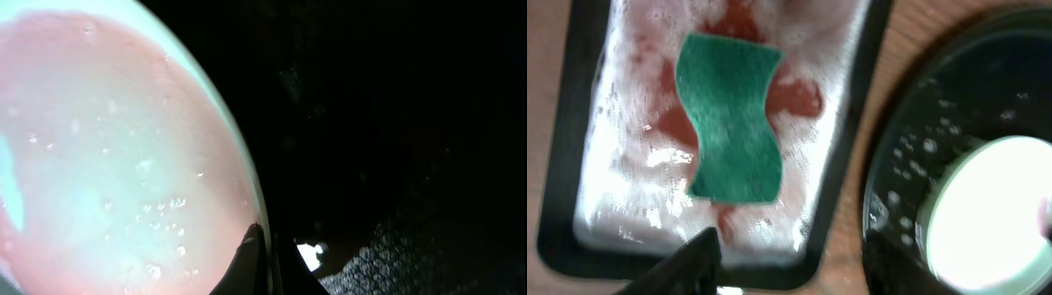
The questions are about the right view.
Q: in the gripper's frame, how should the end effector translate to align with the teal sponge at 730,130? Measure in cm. 4.2 centimeters left, then 0.1 centimeters up
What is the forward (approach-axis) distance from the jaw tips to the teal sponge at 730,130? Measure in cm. ~10.2 centimeters
